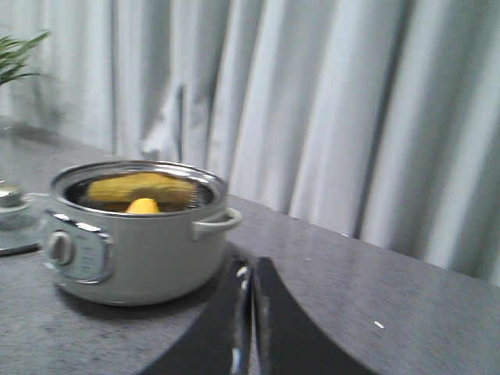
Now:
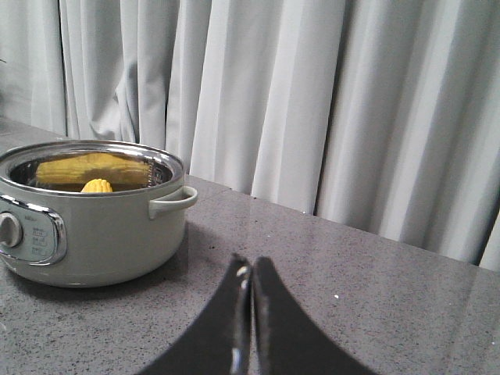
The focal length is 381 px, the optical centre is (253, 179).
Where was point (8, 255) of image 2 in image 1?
[59, 272]
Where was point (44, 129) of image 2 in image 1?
[94, 147]
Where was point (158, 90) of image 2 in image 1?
[201, 110]
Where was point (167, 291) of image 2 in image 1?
hidden
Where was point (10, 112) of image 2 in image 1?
[64, 130]
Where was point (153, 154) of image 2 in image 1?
[198, 175]
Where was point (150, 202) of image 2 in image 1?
[193, 224]
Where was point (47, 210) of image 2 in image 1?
[97, 230]
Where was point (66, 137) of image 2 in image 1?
[114, 156]
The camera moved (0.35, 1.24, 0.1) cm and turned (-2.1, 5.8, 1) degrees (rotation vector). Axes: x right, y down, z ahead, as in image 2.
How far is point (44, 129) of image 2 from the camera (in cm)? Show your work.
In image 1: (94, 147)
Lens distortion: small
Without the rotation = (94, 147) rotated by (2.1, -5.8, -1) degrees = (45, 134)
Parallax in y = 134 - 129 = 5 px, too small to triangulate
Estimated depth ≈ 121.8 cm
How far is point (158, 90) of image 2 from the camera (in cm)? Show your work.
In image 1: (201, 110)
Lens distortion: small
Without the rotation = (201, 110) rotated by (2.1, -5.8, -1) degrees = (159, 95)
Parallax in y = 95 - 90 = 5 px, too small to triangulate
Estimated depth ≈ 95.3 cm
